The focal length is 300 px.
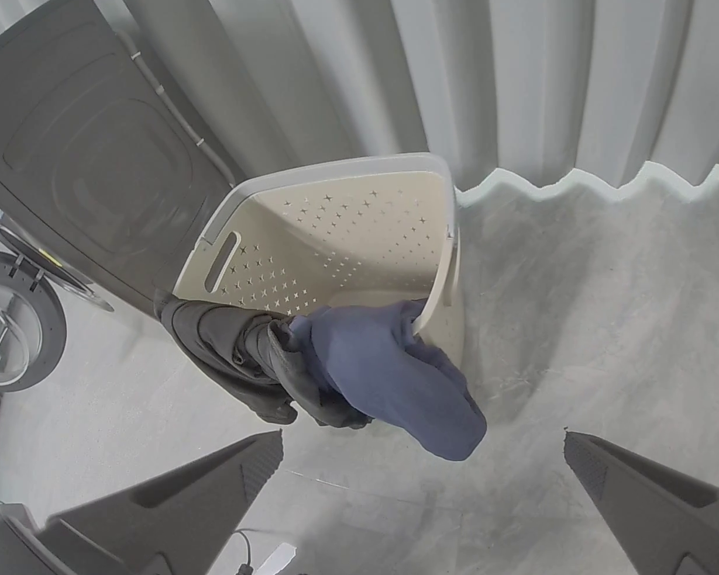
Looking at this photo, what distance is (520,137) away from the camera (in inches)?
23.74

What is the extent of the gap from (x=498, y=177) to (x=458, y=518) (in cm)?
81.3

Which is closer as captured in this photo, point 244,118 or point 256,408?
point 256,408

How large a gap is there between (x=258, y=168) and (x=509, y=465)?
37.97 inches

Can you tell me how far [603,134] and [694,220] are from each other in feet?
1.114

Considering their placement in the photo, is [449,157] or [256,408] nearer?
[256,408]

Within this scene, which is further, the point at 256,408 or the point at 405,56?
the point at 405,56

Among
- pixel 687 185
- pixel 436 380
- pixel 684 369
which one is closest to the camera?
pixel 436 380

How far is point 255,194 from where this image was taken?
1.668 ft

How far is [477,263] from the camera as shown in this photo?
66.1 centimetres

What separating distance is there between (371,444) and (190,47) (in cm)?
97.9

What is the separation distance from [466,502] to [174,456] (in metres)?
0.746

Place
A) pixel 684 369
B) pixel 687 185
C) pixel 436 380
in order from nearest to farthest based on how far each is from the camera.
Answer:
pixel 436 380
pixel 684 369
pixel 687 185

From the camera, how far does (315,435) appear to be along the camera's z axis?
23.58 inches

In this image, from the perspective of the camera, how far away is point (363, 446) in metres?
0.551

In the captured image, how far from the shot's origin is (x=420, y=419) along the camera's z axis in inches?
11.64

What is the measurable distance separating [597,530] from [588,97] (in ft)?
2.811

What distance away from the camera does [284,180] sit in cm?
47.7

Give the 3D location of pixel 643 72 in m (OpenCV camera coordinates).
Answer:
(0.519, -0.423, 0.338)

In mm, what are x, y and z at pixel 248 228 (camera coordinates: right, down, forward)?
(-197, -103, 529)

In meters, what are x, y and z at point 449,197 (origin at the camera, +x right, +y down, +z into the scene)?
(0.095, -0.098, 0.312)

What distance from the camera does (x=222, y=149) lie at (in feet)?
2.530

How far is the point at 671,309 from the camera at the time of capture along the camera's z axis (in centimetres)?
41.4
